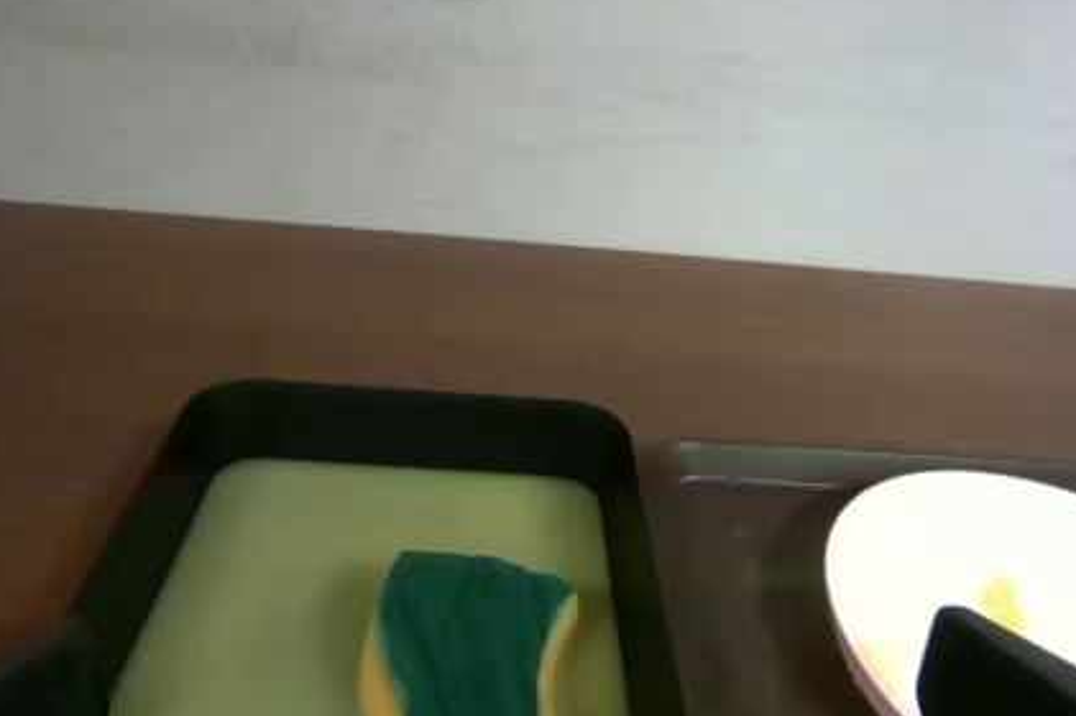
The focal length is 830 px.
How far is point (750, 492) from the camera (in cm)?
39.2
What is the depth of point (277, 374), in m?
0.444
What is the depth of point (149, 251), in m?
0.558
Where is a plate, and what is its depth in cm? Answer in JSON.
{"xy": [990, 543], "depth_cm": 37.1}
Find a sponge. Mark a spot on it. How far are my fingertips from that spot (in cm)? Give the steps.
Where the fingertips would meet: at (512, 659), depth ≈ 9.5 cm
Sponge: at (474, 622), depth ≈ 27.1 cm
Forward = object depth - fingertip depth = 27.1 - 9.5 = 17.6 cm
Right of the fingertips ≈ -1.4 cm
Down from the fingertips ≈ 5.0 cm
Distance = sqrt(forward^2 + right^2 + down^2) = sqrt(17.6^2 + (-1.4)^2 + 5.0^2) = 18.3 cm
